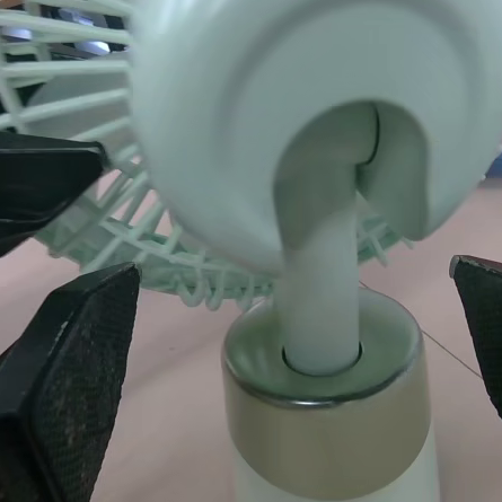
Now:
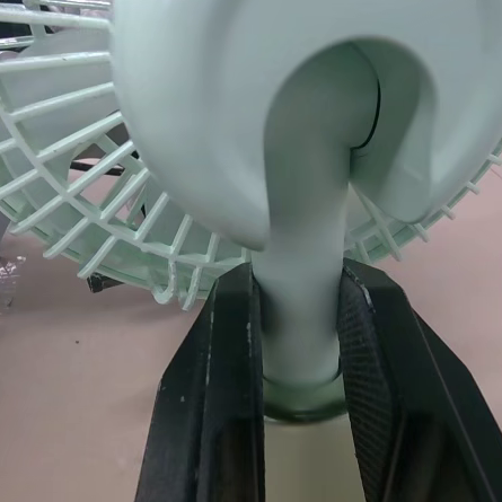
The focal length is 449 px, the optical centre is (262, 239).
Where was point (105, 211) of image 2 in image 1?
moved
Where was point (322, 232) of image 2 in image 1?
moved
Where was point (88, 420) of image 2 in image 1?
out of view
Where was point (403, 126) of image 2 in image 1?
moved
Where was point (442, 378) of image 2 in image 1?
on the gripper
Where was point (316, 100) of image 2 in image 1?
moved
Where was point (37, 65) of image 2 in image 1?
moved
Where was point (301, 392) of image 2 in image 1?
moved
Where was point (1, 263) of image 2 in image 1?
out of view
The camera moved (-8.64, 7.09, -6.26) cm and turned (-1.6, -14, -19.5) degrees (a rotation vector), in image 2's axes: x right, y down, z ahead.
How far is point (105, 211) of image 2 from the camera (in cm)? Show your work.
In image 1: it moved, so can't triangulate
Depth by eye ≈ 8.9 cm
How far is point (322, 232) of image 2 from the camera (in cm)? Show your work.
In image 1: it moved, so can't triangulate
Depth by eye ≈ 7.5 cm
